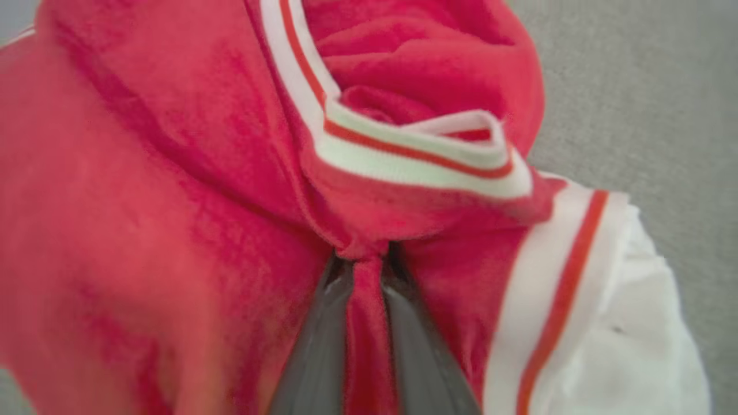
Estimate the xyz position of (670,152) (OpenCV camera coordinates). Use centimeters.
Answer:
(14.0, -2.2, 12.5)

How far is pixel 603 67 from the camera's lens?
135 mm

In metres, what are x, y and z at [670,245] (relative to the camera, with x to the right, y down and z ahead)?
(0.131, 0.020, 0.117)

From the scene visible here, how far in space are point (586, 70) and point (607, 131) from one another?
3.3cm

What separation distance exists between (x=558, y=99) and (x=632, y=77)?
4.2 centimetres

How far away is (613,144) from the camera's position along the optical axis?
0.415 ft

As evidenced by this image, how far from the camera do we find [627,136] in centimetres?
12.7

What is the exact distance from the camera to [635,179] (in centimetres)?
12.3

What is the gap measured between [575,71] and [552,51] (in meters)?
0.015

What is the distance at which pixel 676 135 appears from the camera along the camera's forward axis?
0.127 meters

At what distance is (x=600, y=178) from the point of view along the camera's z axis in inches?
4.84

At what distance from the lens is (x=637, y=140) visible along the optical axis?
0.416ft

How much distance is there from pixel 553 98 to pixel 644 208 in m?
0.063

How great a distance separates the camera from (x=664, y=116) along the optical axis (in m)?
0.129

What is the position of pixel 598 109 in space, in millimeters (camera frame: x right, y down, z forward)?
(108, -42, 130)

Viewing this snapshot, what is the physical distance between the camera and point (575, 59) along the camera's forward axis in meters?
0.136

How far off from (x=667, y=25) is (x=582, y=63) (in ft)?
0.202
